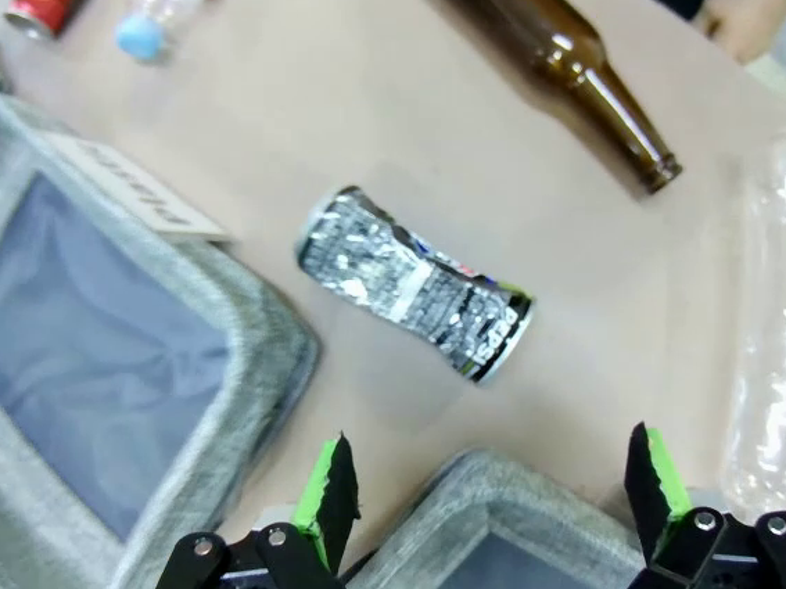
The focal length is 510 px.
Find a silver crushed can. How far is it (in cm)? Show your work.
Location: (355, 250)
Opposite edges: (309, 218), (513, 346)
Apparent size = √((513 − 309)² + (346 − 218)²) = 241 px
True size ≈ 10.6 cm
Distance from the camera = focal length × true size / apparent size = 510 × 10.6 / 241 = 22.4 cm
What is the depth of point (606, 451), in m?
0.244
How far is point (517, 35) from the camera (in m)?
0.233
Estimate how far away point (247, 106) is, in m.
0.282
